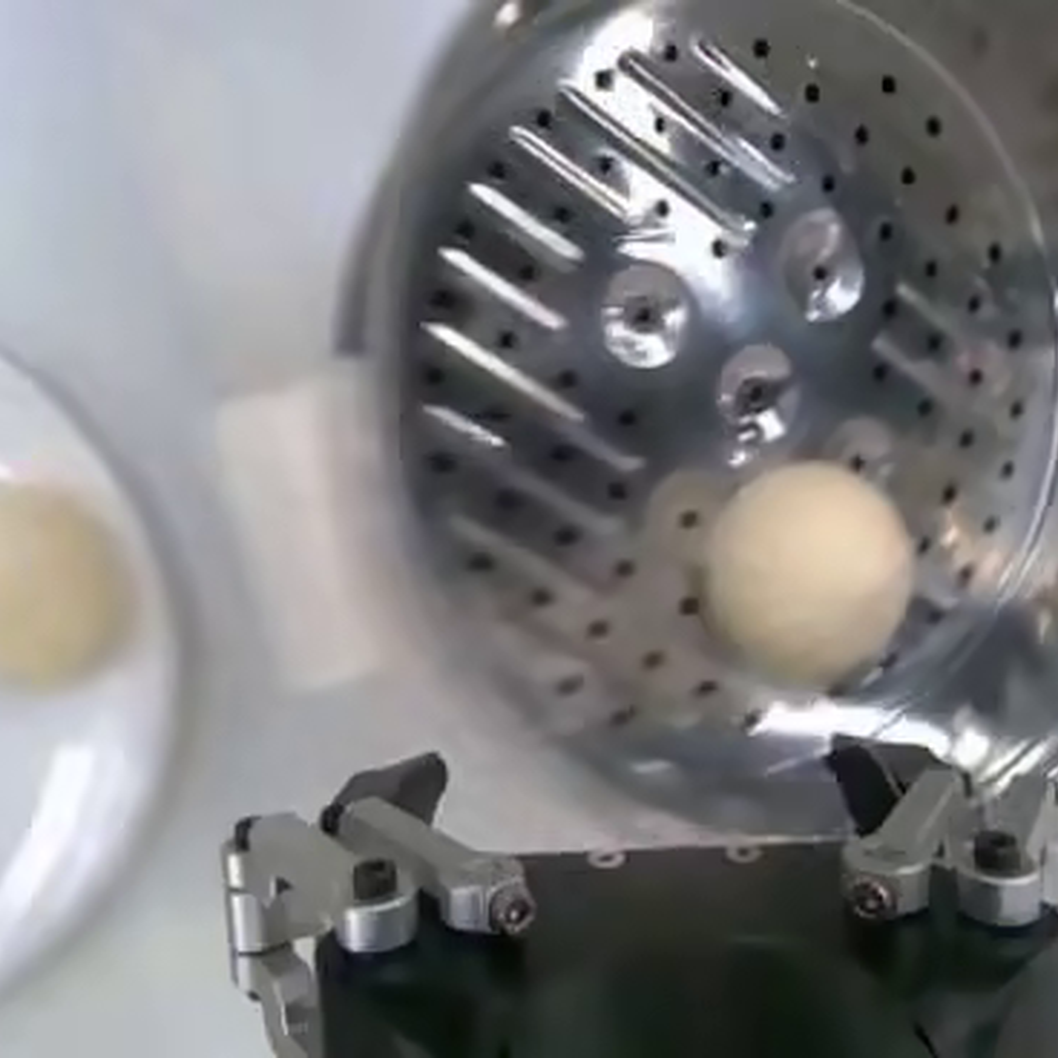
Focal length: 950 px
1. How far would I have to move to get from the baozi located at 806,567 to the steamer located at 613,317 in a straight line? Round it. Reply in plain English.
Around 11 cm.
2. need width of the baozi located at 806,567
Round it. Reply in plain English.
Around 7 cm, I'd say.
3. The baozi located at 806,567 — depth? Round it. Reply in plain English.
It's about 32 cm away.
